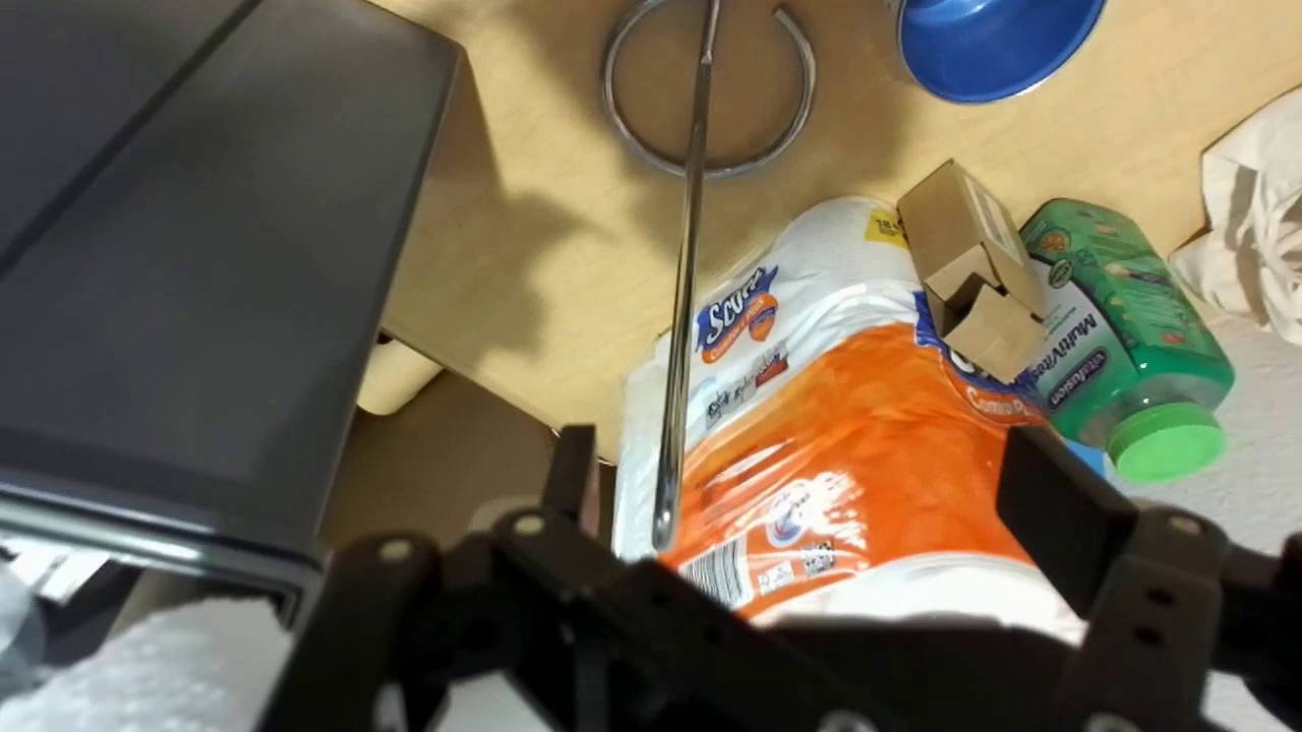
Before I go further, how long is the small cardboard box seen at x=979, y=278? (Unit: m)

0.151 m

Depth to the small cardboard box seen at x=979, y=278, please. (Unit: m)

0.470 m

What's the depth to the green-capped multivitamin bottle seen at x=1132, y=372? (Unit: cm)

43.6 cm

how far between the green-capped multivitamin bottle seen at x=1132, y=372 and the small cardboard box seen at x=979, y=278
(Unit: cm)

10.1 cm

